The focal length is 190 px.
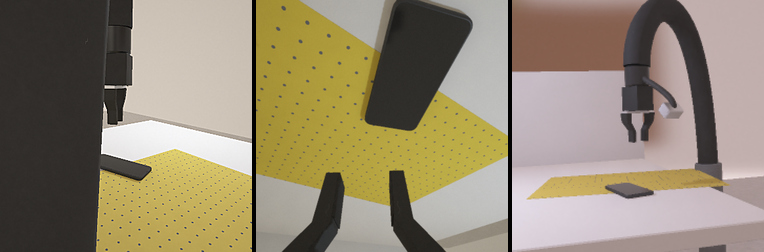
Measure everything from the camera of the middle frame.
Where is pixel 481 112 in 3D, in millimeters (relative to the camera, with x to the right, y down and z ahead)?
(127, -17, 241)

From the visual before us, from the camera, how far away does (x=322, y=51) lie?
0.18 m

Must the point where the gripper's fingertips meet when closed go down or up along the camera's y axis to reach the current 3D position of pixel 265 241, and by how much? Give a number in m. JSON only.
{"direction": "down", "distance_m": 0.348}

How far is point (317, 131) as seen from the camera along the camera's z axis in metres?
0.27

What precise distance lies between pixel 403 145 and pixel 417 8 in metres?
0.19

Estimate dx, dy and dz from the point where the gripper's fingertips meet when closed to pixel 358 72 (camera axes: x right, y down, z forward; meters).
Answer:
(-0.014, -0.090, 0.075)

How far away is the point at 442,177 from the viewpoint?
1.208ft

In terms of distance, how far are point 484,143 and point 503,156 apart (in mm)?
59

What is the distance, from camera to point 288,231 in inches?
25.51

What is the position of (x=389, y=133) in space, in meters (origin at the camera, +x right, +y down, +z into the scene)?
(0.011, 0.011, 0.270)

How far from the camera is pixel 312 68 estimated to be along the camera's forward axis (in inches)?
7.63

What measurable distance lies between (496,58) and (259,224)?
72.2cm

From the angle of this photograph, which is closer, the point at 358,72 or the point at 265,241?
the point at 358,72

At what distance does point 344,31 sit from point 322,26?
18 millimetres

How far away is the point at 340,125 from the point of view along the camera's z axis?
0.26 metres

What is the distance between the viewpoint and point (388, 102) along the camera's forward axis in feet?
0.71

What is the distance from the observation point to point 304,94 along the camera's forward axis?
21.8 cm

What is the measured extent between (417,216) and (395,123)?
0.41 m

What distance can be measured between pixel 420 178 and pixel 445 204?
0.16 m

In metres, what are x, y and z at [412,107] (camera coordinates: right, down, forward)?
(0.036, -0.022, 0.222)

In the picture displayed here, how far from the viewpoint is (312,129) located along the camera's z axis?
263 mm
